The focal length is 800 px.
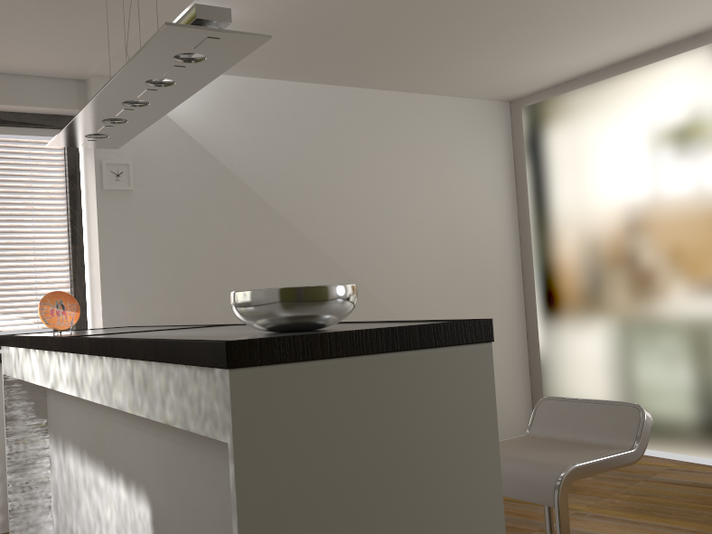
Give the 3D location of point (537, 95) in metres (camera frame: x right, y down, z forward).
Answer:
(1.43, -1.36, 6.39)

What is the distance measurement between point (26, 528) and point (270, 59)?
305 centimetres

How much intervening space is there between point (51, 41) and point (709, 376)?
4.41 m

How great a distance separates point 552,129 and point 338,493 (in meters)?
5.11

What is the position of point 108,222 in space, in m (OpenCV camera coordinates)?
(-1.51, -0.27, 4.84)

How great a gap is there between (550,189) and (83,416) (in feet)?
13.5

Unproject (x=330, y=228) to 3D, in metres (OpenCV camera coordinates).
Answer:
(-0.18, -0.28, 5.67)

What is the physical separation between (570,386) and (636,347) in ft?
2.31

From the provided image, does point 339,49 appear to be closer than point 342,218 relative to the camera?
Yes

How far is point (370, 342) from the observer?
1677 mm

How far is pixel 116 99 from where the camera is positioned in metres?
2.91

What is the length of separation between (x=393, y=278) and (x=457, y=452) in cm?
416

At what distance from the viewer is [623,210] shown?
225 inches

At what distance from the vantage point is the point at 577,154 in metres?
6.03

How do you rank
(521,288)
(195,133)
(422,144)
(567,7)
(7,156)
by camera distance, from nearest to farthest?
(567,7), (7,156), (195,133), (422,144), (521,288)

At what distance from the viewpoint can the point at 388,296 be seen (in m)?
5.89

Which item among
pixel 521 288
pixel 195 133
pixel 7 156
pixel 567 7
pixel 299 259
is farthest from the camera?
pixel 521 288

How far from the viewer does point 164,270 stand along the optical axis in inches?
197

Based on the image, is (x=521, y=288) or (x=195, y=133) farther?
(x=521, y=288)

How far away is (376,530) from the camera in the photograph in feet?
5.43

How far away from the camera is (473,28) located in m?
4.75

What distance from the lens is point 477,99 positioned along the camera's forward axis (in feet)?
21.3
